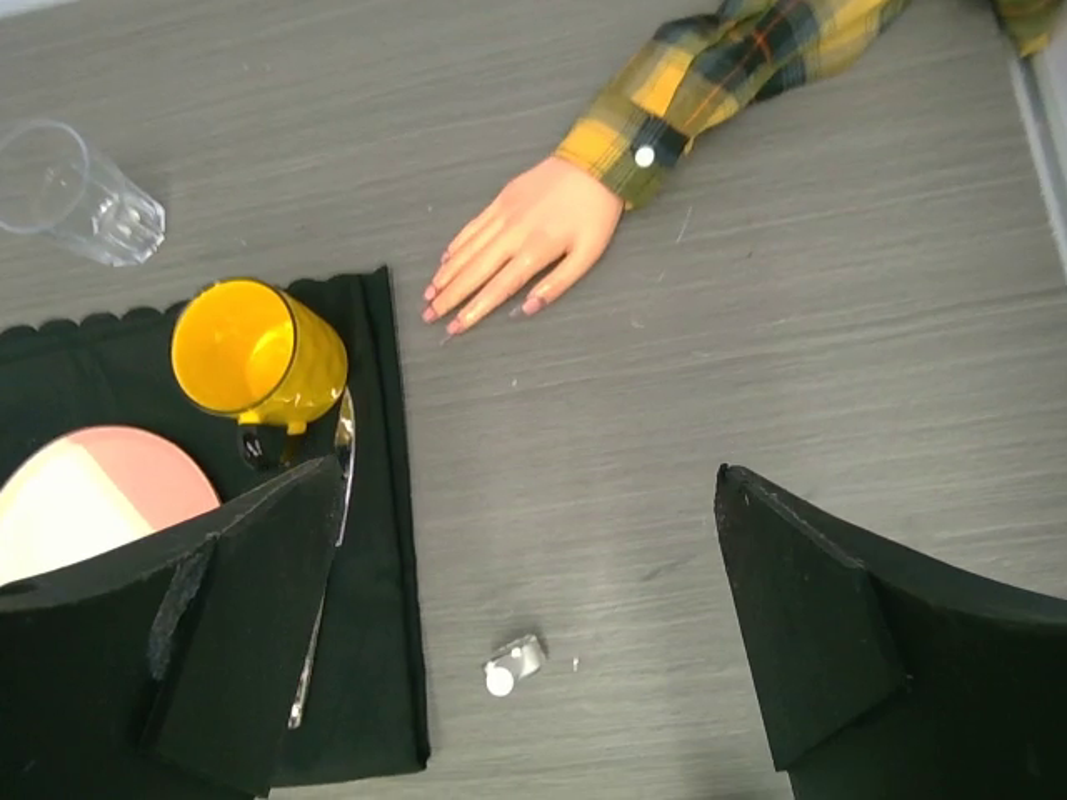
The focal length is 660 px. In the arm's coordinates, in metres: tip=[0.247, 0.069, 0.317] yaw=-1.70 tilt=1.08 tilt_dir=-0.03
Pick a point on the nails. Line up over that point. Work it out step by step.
Nails: at (429, 315)
Where the gripper would land: (608, 512)
Offset right in the image ≈ -0.126 m
Offset up in the image ≈ 0.138 m
Image right, in the arm's axes = (cos(yaw), sin(yaw)) = (cos(-1.70), sin(-1.70)) = (-0.129, -0.992)
Image up, in the arm's axes = (-sin(yaw), cos(yaw)) = (0.992, -0.129)
Move = offset right × image right + offset up × image up = -0.126 × (-0.129, -0.992) + 0.138 × (0.992, -0.129) = (0.153, 0.107) m
Target = tip + move = (0.247, 0.069) + (0.153, 0.107) = (0.400, 0.176) m
Length of the move = √(0.153² + 0.107²) = 0.187 m
Lined up before moving (within 0.02 m)? 0.187 ≥ 0.02, so no
